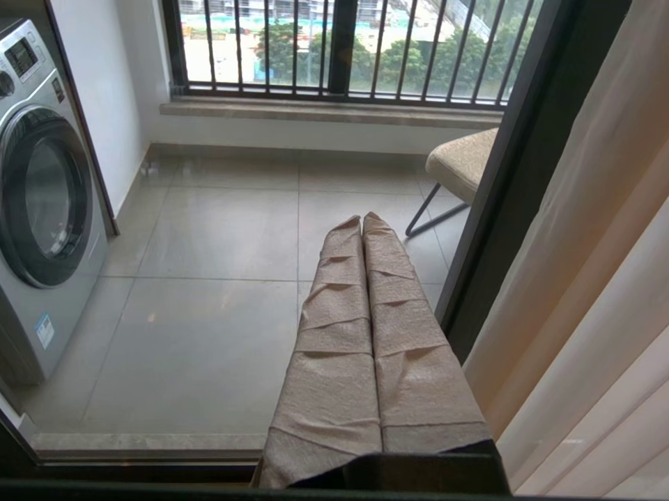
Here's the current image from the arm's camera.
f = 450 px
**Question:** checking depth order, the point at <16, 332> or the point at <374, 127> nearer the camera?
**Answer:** the point at <16, 332>

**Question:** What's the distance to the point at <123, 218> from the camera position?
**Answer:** 1.69 meters

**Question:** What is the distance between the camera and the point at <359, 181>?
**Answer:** 1.97 meters

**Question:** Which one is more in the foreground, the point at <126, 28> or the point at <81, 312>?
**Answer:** the point at <81, 312>

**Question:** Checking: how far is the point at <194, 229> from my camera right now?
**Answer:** 1.69 meters

